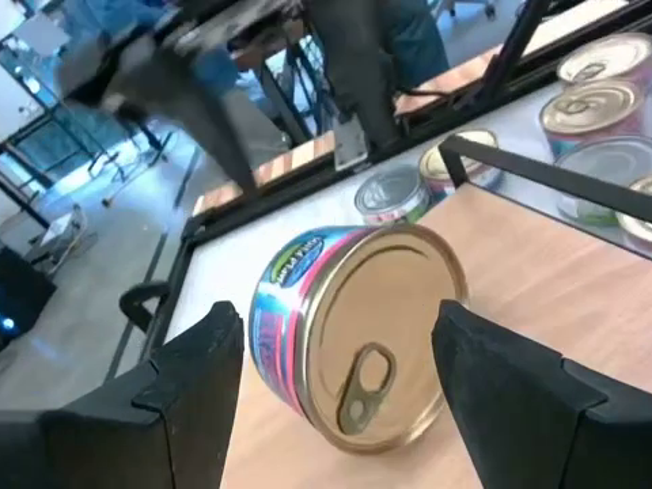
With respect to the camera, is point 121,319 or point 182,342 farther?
point 121,319

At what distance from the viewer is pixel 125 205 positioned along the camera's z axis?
4071mm

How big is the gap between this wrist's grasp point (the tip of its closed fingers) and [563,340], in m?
0.12

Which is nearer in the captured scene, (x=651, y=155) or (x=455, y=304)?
(x=455, y=304)

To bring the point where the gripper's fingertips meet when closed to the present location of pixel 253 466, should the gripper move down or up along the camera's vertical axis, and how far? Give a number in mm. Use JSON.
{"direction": "down", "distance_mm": 84}

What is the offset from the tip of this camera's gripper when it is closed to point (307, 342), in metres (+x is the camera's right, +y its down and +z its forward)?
(-0.008, 0.009, 0.022)

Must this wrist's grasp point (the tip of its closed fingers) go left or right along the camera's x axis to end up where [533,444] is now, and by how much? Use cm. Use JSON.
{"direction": "right", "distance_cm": 2.9}

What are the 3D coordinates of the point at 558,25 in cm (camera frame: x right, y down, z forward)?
(33.9, -32.0, 66.3)

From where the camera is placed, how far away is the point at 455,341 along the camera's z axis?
93 millimetres

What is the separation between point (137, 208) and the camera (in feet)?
12.59

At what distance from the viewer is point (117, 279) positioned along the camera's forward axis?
3.02 meters

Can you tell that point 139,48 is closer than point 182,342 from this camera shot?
No

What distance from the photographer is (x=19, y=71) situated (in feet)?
13.79

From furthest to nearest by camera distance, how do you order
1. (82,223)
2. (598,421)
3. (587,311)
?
1. (82,223)
2. (587,311)
3. (598,421)

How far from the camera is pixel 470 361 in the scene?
8.7 cm

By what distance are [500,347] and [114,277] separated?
3.37 metres

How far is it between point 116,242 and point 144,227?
31.9cm

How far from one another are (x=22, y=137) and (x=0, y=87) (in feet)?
1.74

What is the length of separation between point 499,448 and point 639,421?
0.105ft

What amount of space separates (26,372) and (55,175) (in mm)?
2803

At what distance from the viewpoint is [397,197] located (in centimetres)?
52.1

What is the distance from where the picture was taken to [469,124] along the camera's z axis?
0.61 meters

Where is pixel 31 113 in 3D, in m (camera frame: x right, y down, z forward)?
(-3.066, -1.369, 4.360)

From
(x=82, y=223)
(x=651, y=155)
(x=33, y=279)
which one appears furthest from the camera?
(x=82, y=223)

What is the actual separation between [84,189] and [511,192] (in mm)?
5547

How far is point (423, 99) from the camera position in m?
0.68

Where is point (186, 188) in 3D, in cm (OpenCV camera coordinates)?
(-116.6, -47.1, 360.7)
